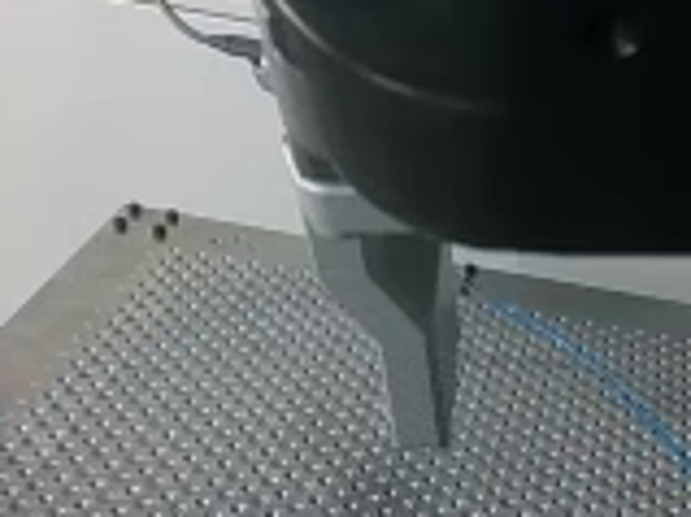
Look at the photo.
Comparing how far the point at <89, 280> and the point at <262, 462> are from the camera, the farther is the point at <89, 280>.
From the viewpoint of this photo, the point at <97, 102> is 1.62m away.
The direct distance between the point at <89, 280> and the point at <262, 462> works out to 0.26m.
